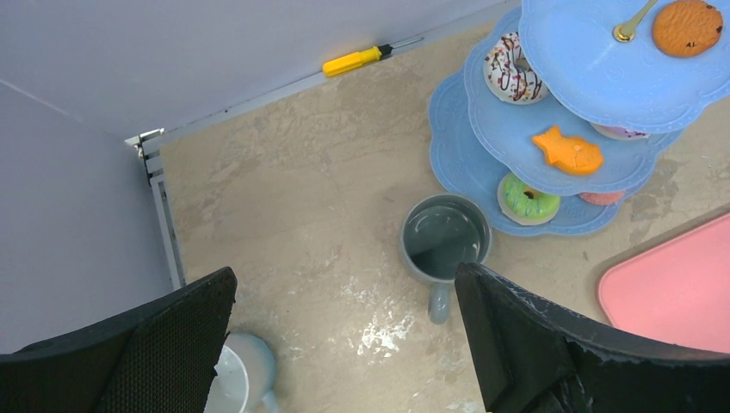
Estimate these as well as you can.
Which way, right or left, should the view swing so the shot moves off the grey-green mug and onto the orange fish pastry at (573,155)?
Right.
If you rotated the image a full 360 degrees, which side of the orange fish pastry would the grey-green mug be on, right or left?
Left.
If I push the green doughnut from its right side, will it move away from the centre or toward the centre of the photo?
Toward the centre.
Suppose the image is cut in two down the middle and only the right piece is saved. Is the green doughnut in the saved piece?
Yes.
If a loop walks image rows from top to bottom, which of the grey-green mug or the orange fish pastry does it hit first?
The orange fish pastry.
